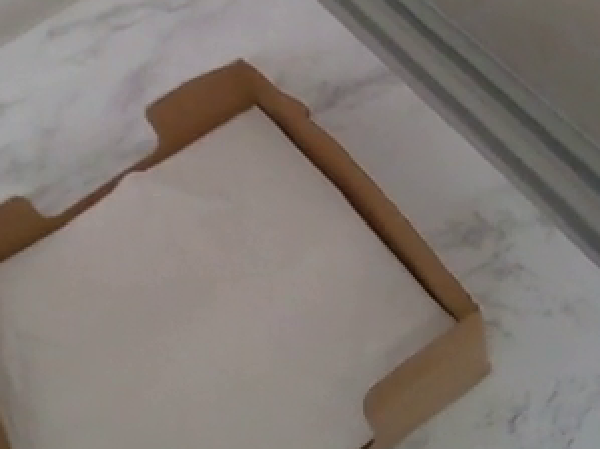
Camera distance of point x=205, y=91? Approx. 17.5 inches
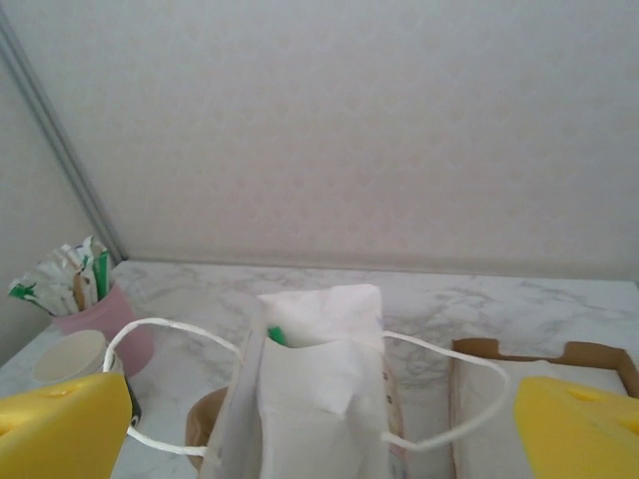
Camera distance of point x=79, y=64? Approx. 30.1 inches
